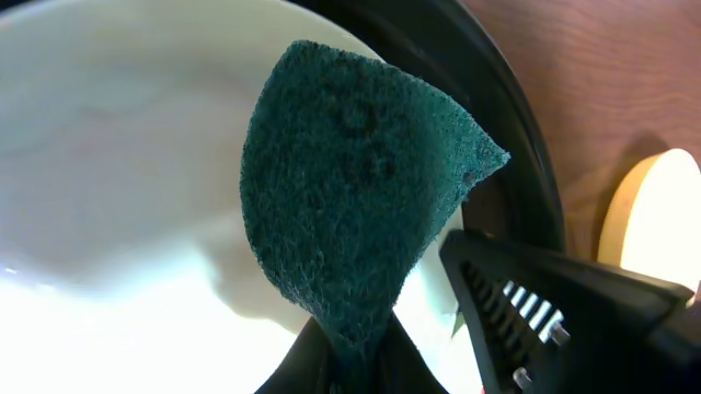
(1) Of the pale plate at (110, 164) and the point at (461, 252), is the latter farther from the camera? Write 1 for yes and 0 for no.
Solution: 1
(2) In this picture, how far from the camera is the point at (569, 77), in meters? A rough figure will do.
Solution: The camera is 0.24 m from the point at (569, 77).
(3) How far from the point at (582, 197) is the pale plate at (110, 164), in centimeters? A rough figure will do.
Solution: The distance is about 28 cm.
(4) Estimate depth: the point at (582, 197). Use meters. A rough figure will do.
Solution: About 0.26 m from the camera.
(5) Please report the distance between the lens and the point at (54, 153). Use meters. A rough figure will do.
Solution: About 0.10 m.
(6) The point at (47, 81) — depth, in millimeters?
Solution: The depth is 97 mm.
